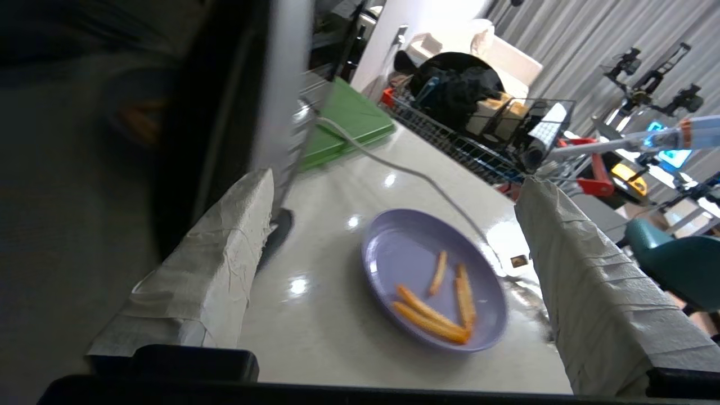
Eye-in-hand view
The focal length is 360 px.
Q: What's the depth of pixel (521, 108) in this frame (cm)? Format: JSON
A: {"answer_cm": 107.3}
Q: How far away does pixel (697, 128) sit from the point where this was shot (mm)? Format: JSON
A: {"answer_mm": 970}
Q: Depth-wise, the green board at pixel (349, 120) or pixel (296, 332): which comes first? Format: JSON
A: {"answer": "pixel (296, 332)"}
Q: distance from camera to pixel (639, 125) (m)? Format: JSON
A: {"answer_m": 2.547}
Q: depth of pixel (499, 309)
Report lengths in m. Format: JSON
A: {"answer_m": 0.437}
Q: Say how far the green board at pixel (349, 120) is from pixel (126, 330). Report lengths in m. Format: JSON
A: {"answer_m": 0.549}
